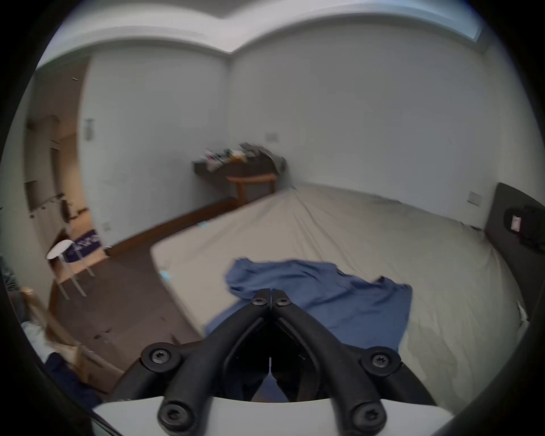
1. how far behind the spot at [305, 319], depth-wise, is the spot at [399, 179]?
Around 0.998 m deeper.
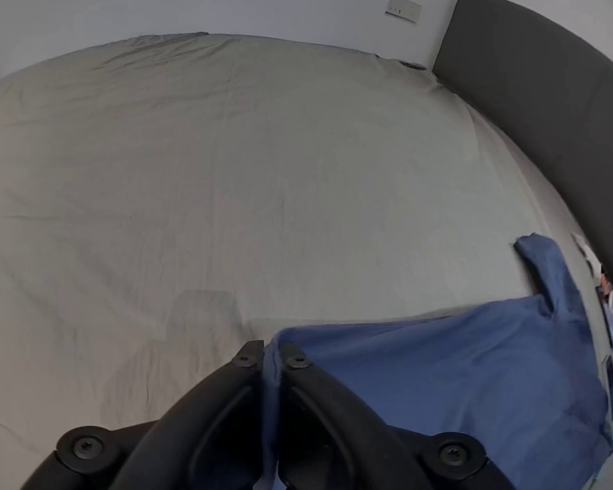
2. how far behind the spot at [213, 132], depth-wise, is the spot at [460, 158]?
Around 0.140 m deeper.
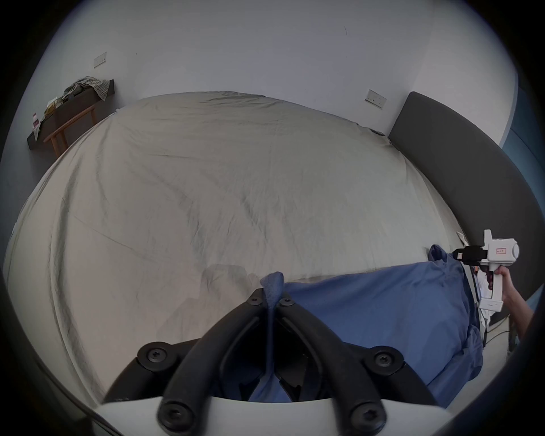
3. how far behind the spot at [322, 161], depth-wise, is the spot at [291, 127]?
Around 0.125 m deeper.
